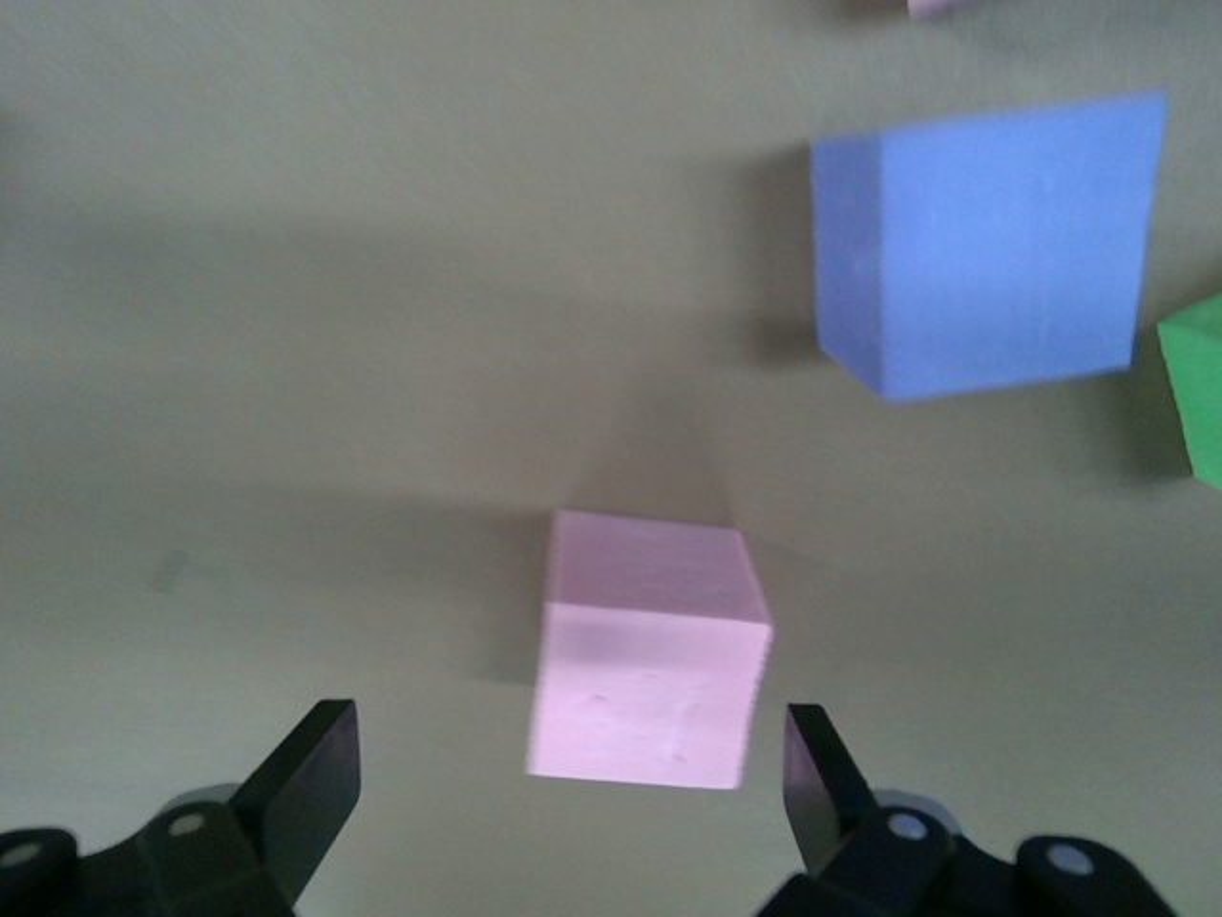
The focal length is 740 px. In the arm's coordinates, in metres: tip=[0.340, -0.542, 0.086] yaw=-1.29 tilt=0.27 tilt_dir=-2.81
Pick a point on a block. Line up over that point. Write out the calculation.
Block: pixel (655, 616)
Spot straight below the gripper: (575, 653)
Offset right in the image ≈ 0.022 m
Offset up in the image ≈ 0.014 m
Image right, in the arm's axes = (cos(yaw), sin(yaw)) = (cos(-1.29), sin(-1.29)) = (0.277, -0.961)
Image up, in the arm's axes = (-sin(yaw), cos(yaw)) = (0.961, 0.277)
Move = offset right × image right + offset up × image up = 0.022 × (0.277, -0.961) + 0.014 × (0.961, 0.277) = (0.020, -0.017) m
New position = tip + move = (0.340, -0.542) + (0.020, -0.017) = (0.360, -0.559) m
Distance to move = √(0.020² + (-0.017)²) = 0.026 m
Lined up before moving (within 0.02 m)? 0.026 ≥ 0.02, so no
